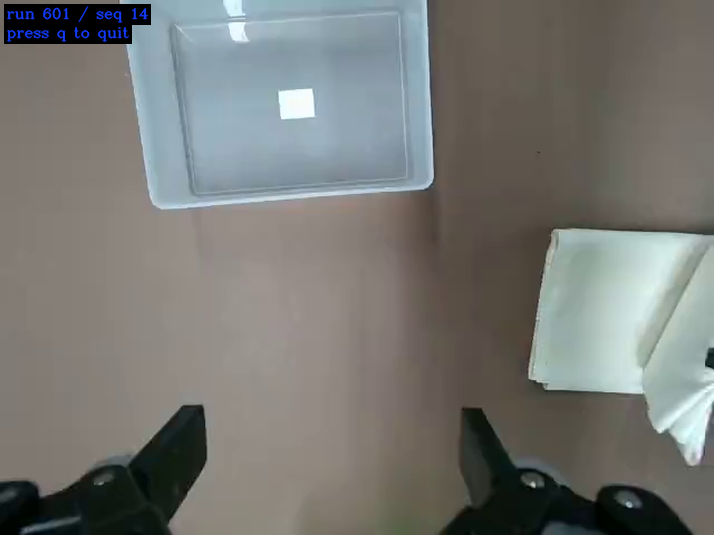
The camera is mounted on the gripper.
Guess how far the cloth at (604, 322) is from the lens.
24.5 inches
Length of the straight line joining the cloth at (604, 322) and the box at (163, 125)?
25.6 inches
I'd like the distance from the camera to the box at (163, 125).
20.5 inches
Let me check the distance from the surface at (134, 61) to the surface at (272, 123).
6.7 inches
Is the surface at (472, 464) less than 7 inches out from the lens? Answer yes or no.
yes
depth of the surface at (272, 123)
22.5 inches
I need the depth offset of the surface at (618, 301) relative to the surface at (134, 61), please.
6.0 inches
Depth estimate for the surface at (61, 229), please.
23.1 inches
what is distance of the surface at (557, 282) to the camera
24.1 inches
